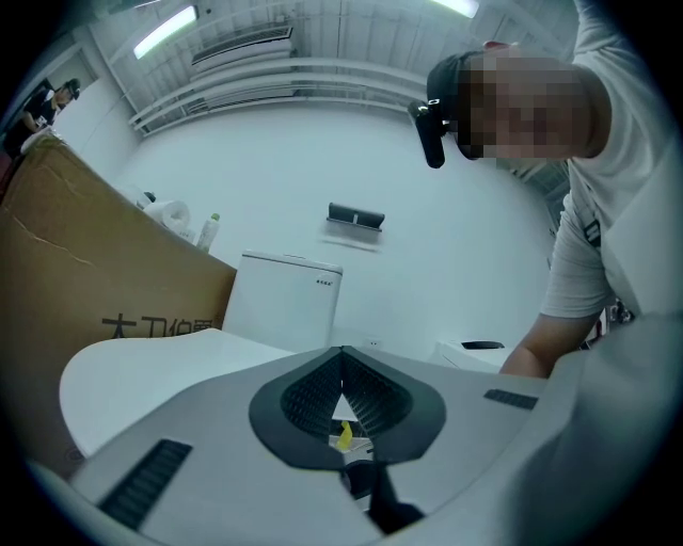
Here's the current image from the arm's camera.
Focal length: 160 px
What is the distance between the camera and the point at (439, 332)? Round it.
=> 28 inches
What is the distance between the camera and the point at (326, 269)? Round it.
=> 20 inches
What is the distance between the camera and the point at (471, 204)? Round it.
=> 39 inches
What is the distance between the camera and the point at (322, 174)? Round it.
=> 37 inches
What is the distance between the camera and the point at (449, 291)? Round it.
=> 31 inches
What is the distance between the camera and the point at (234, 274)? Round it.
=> 21 inches
